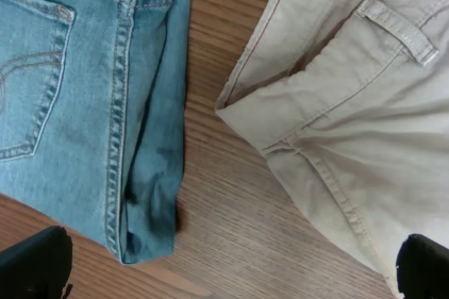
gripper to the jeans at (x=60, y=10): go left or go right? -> left
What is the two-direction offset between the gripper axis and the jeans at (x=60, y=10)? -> 121 mm left, then 39 mm up
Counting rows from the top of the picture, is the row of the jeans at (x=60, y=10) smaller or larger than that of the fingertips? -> smaller
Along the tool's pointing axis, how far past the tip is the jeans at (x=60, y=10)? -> 175 mm
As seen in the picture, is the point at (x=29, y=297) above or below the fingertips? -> below
